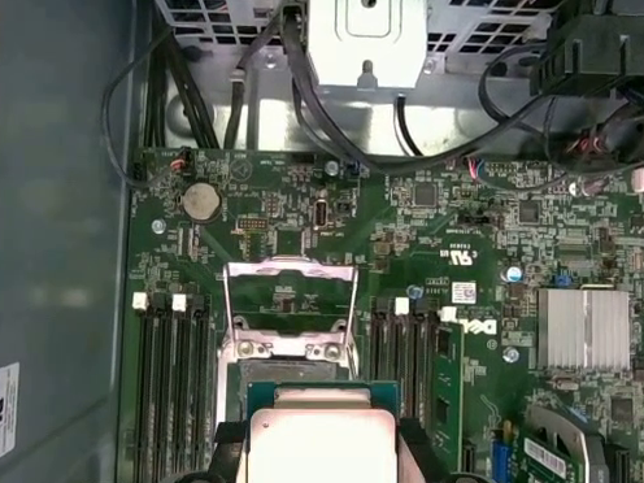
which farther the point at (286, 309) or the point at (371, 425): point at (286, 309)
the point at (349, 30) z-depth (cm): 20.7
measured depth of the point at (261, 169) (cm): 28.4
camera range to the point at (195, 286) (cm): 27.8
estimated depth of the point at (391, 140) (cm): 30.4
